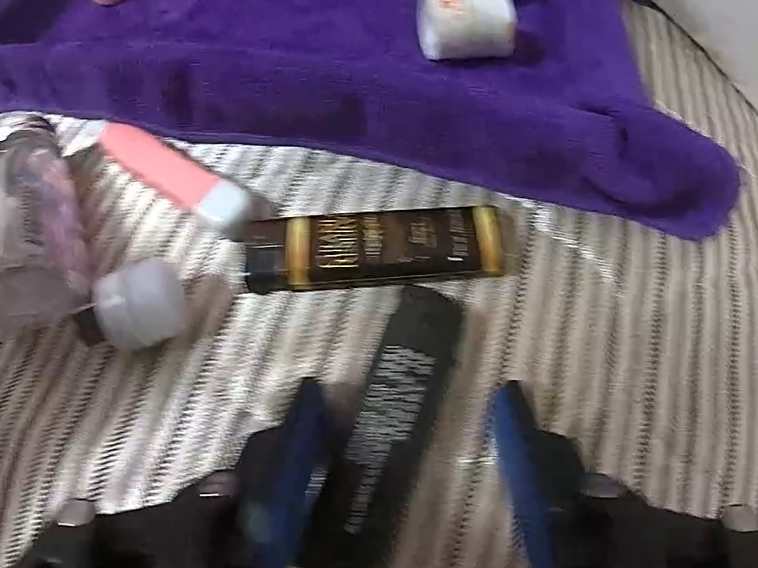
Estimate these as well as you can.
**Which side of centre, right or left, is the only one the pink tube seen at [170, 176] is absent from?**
right

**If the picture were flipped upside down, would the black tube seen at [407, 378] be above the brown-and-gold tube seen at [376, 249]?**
yes

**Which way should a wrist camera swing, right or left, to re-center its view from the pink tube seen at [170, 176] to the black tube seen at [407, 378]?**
right

